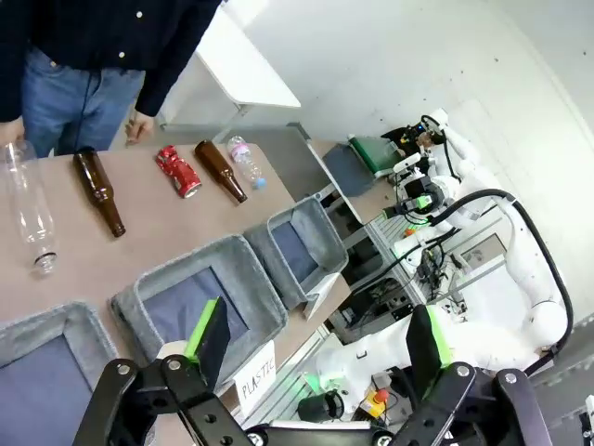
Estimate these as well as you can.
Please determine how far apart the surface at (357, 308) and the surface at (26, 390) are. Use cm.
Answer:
211.9 centimeters.
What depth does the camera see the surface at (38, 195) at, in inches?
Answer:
19.1 inches.
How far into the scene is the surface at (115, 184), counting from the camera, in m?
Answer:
0.636 meters.
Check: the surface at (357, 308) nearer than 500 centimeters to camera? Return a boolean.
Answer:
True
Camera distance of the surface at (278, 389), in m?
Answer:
0.834 meters.
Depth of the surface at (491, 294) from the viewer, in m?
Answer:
1.625 meters.
